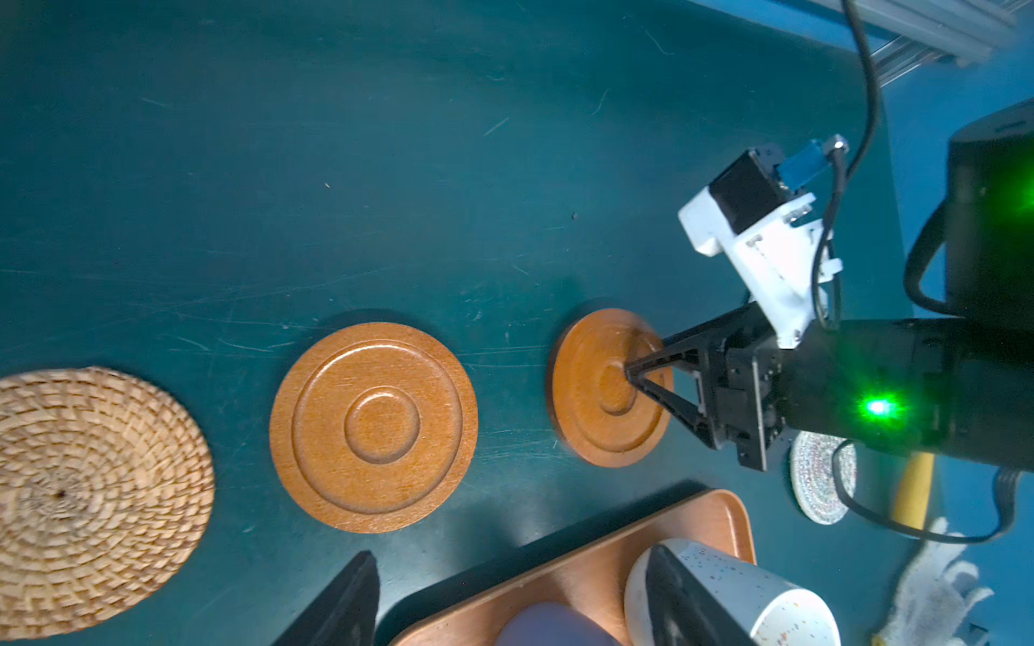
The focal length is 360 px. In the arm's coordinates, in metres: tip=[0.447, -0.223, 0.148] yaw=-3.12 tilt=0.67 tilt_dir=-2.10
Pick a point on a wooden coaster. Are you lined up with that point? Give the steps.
Wooden coaster: pixel (375, 409)
Going straight down, the gripper lands at: (423, 469)
Gap right in the picture ≈ -0.027 m
Gap up in the picture ≈ 0.032 m
Picture right, in the arm's axes = (cos(yaw), sin(yaw)) = (cos(-3.12), sin(-3.12)) = (-1.000, -0.022)
Picture up, in the arm's axes = (-sin(yaw), cos(yaw)) = (0.022, -1.000)
Move = gap right * picture right + gap up * picture up = -0.027 * (-1.000, -0.022) + 0.032 * (0.022, -1.000) = (0.028, -0.031) m
New position = tip + move = (0.447, -0.223) + (0.028, -0.031) = (0.475, -0.254) m
Length of the move = sqrt(0.028^2 + (-0.031)^2) = 0.042 m
Lined up (within 0.02 m)? 0.042 >= 0.02, so no
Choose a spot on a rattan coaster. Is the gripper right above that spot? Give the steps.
Rattan coaster: pixel (105, 461)
Going straight down, the gripper lands at: (423, 469)
Gap right in the picture ≈ -0.139 m
Gap up in the picture ≈ 0.015 m
Picture right, in the arm's axes = (cos(yaw), sin(yaw)) = (cos(-3.12), sin(-3.12)) = (-1.000, -0.022)
Picture up, in the arm's axes = (-sin(yaw), cos(yaw)) = (0.022, -1.000)
Move = gap right * picture right + gap up * picture up = -0.139 * (-1.000, -0.022) + 0.015 * (0.022, -1.000) = (0.139, -0.012) m
New position = tip + move = (0.447, -0.223) + (0.139, -0.012) = (0.586, -0.235) m
Length of the move = sqrt(0.139^2 + (-0.012)^2) = 0.140 m
Lined up (within 0.02 m)? 0.140 >= 0.02, so no
